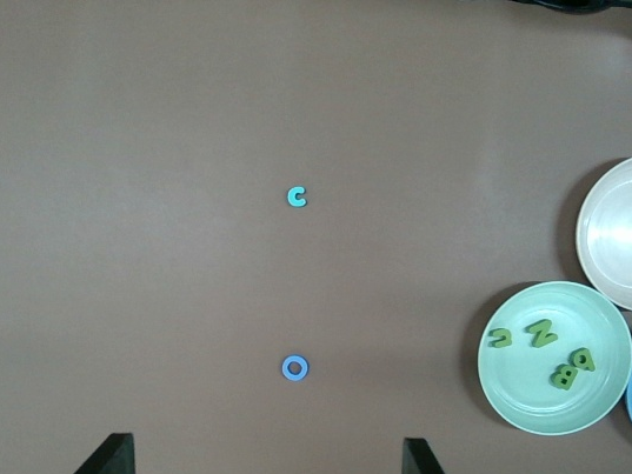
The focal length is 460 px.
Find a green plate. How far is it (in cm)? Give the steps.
Location: (554, 358)
Edge pixels: (500, 414), (611, 302)
Apparent size = sqrt((611 - 500)^2 + (414 - 302)^2) = 158 px
Physical size: about 19.7 cm
Distance from the camera = focal length * physical size / apparent size = 460 * 19.7 / 158 = 57.4 cm
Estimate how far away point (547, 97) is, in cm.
57.1
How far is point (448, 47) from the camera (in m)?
0.57
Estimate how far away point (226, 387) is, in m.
0.60
